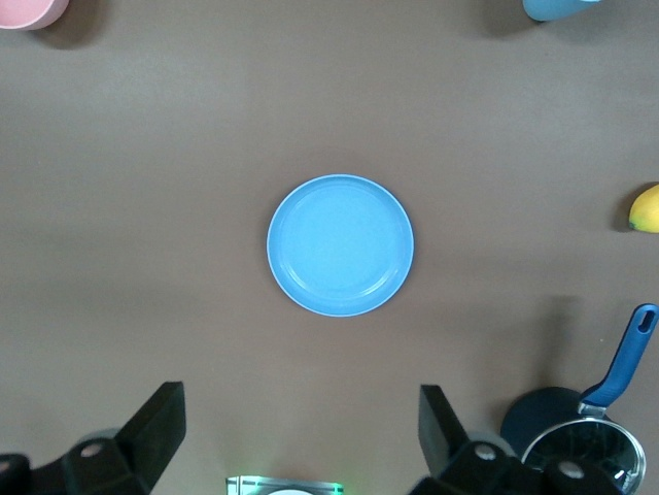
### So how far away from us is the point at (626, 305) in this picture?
It's 22.9 inches away.

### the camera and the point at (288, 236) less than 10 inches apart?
no

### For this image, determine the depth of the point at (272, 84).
Maybe 20.3 inches.

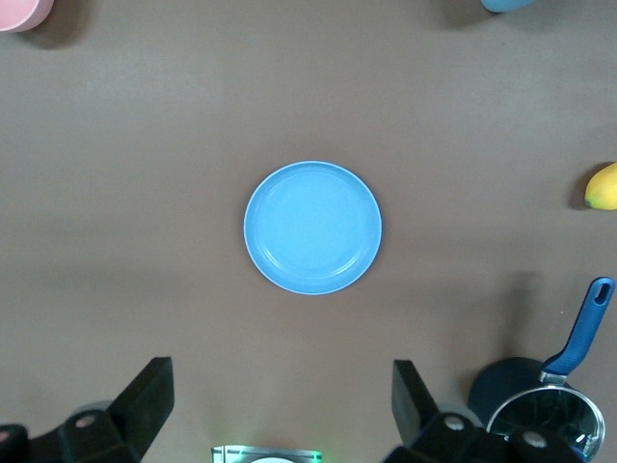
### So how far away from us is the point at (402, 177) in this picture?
It's 21.4 inches away.

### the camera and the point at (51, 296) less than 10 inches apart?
no

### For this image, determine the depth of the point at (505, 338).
Maybe 23.8 inches.

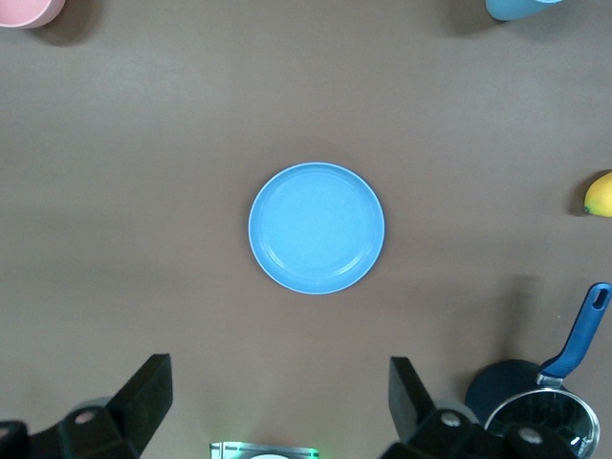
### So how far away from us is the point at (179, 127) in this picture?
It's 21.1 inches away.

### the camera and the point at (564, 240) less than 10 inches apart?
no

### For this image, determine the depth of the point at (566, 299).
Maybe 23.2 inches.

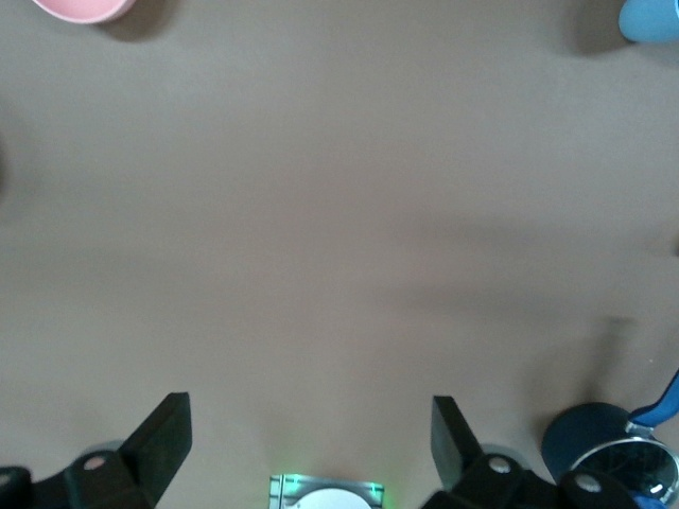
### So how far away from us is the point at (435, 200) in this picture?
It's 21.6 inches away.

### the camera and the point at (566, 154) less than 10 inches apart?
no

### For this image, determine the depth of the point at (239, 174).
Maybe 21.4 inches.

